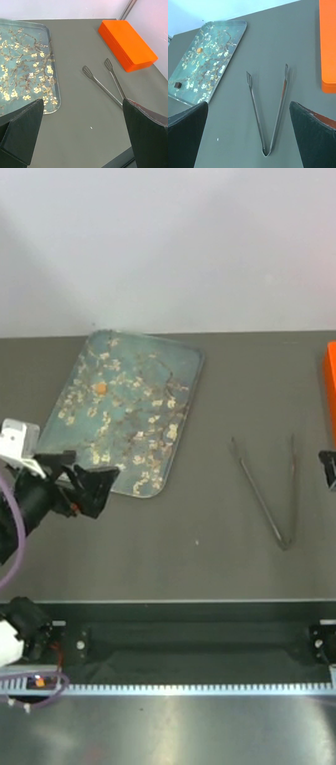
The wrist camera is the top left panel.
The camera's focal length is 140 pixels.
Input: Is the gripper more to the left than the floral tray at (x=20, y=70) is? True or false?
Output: False.
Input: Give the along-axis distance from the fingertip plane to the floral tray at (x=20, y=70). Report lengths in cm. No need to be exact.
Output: Around 28 centimetres forward.
